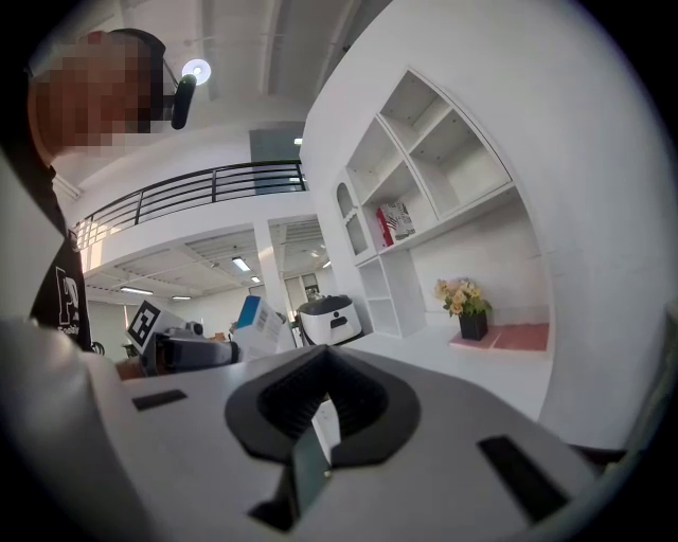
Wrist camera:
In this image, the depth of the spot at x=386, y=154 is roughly 888 millimeters.
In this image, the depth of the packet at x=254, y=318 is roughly 155 millimeters.
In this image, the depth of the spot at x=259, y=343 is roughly 160 millimeters.
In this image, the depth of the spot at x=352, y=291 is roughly 1831 millimeters.
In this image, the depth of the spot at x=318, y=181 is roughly 2096 millimeters.
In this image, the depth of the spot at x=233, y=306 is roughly 4979 millimeters.
